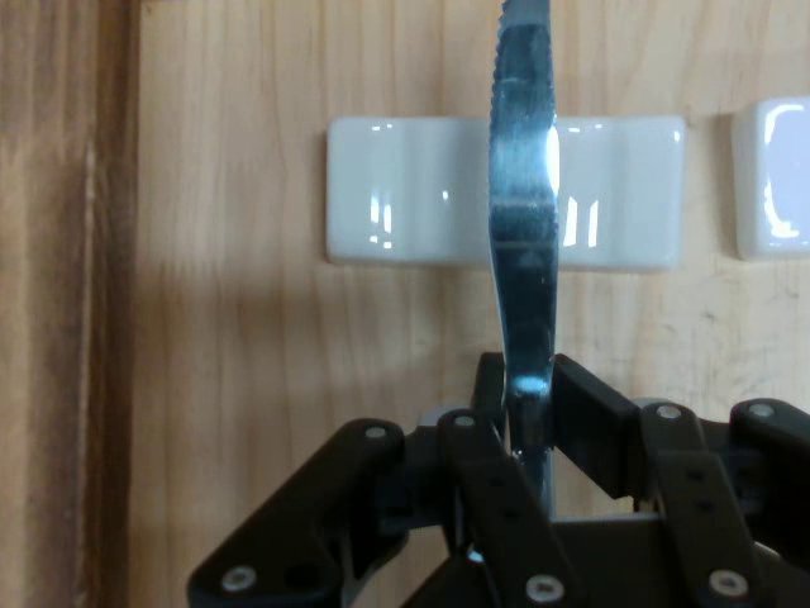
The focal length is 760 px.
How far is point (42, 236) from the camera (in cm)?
14.4
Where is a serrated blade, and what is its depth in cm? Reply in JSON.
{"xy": [510, 171], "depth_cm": 15.2}
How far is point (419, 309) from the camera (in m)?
0.239
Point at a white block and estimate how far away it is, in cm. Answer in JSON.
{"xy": [768, 132], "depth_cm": 21.3}
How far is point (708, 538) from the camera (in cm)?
10.0
